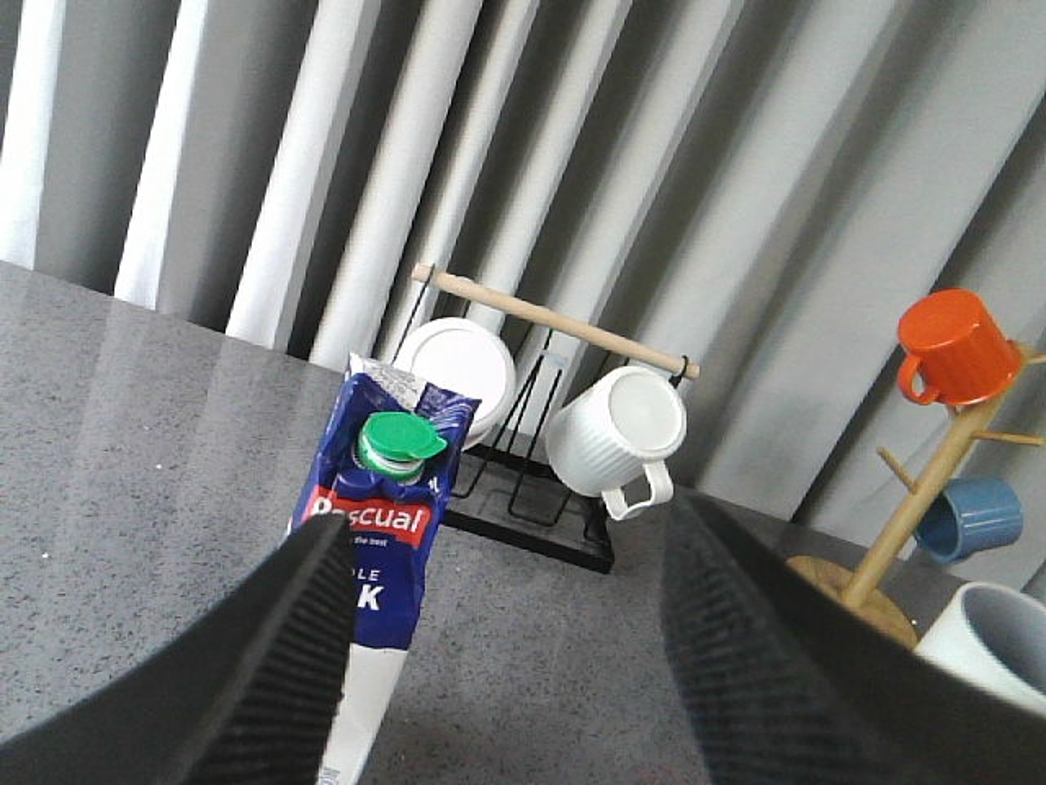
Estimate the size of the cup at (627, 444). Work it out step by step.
True size ≈ 11.7 cm
Edges: (571, 488), (682, 402)
Apparent size = √((682 - 571)² + (488 - 402)²) = 140 px
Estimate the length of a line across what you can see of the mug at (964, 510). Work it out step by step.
True size ≈ 6.4 cm
Edges: (954, 479), (978, 550)
Apparent size = √((978 - 954)² + (550 - 479)²) = 75 px
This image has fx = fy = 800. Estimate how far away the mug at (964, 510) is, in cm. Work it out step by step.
Distance = focal length × true size / apparent size = 800 × 6.4 / 75 = 68.3 cm
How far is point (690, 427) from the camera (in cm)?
88.7
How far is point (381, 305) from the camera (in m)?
0.784
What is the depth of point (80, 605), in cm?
43.8
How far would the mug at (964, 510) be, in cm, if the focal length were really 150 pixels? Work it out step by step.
Distance = focal length × true size / apparent size = 150 × 6.4 / 75 = 12.8 cm
